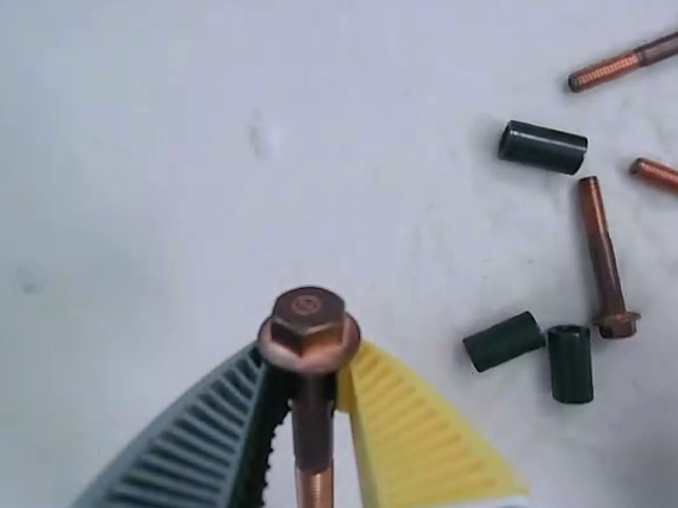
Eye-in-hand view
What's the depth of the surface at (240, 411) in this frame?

9.6 cm

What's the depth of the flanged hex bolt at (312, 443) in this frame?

12.1 cm

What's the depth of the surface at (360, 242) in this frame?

26.3 cm

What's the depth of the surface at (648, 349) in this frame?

24.8 cm

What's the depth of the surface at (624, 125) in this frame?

24.5 cm

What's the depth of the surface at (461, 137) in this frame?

25.4 cm

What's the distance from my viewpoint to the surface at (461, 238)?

25.7 cm

